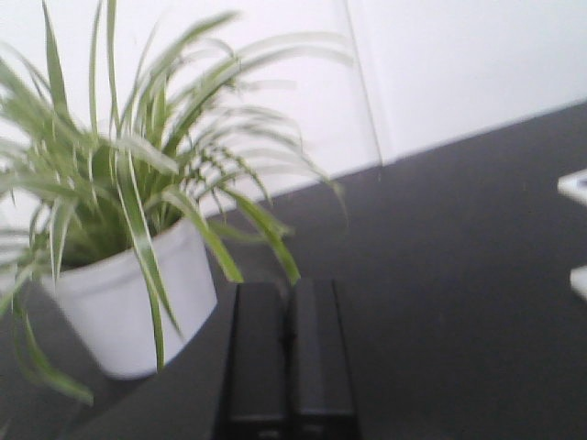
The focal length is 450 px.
<question>Give me the range from the camera to point <354, 264>. I need it in millimeters.</question>
<answer>533 millimetres</answer>
<question>Tell me how far into the scene point <430, 224> sits, measured from the camera. I need it in millimeters.</question>
<answer>573 millimetres</answer>
<question>Distance, point <164, 181> to point <430, 224>? I need it in millimeters.</question>
<answer>330 millimetres</answer>
<question>How far do you reckon point <354, 264> is from point <366, 272>? I need it in millimeters.</question>
<answer>27 millimetres</answer>
<question>Guess how far point <568, 339> is from the lens. I need it in millimeters.</question>
<answer>343 millimetres</answer>
<question>Of point <164, 181> and point <335, 283>, is the latter farther from the camera?</question>
<answer>no</answer>
<question>Check whether the distance from the camera to point <366, 272> exceeds 1100 millimetres.</question>
<answer>no</answer>
